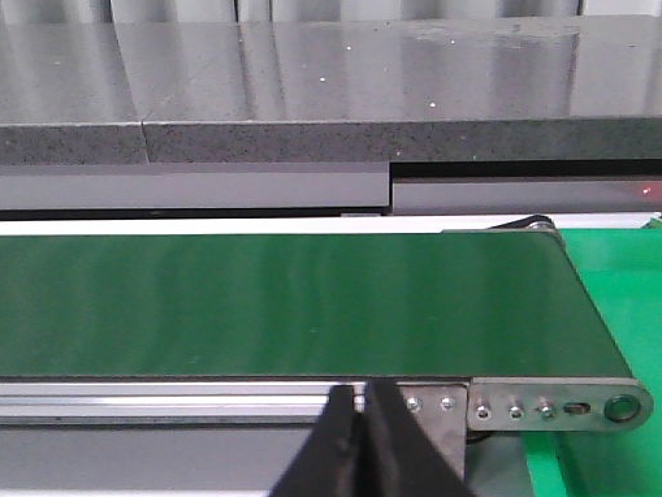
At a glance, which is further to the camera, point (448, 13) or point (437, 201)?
point (448, 13)

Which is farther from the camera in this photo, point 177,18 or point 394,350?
point 177,18

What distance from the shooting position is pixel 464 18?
107.4cm

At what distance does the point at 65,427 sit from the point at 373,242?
210 millimetres

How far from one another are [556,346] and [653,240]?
23.4 cm

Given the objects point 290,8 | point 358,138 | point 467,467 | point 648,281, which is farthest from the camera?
point 290,8

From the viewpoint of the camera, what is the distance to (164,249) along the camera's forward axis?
416mm

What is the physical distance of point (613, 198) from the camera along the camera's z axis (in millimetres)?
599

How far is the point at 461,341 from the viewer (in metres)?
0.315

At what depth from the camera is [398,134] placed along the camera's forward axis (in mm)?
567

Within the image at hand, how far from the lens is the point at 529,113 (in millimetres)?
566

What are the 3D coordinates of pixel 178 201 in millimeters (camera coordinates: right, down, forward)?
(-145, -45, 620)

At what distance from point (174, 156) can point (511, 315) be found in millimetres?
365

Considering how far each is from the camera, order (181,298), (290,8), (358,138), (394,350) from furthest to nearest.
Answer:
(290,8), (358,138), (181,298), (394,350)

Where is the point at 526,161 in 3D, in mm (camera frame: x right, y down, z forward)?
(183, -81, 597)

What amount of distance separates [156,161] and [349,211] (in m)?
0.183

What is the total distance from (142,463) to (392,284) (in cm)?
16.7

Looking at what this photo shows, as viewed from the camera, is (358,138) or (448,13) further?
(448,13)

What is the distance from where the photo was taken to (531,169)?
0.601 m

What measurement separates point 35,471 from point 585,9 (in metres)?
1.063

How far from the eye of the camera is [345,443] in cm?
9.0

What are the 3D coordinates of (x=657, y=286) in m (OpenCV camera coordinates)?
(0.245, 0.029, 0.474)

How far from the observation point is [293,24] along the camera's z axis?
102.5cm
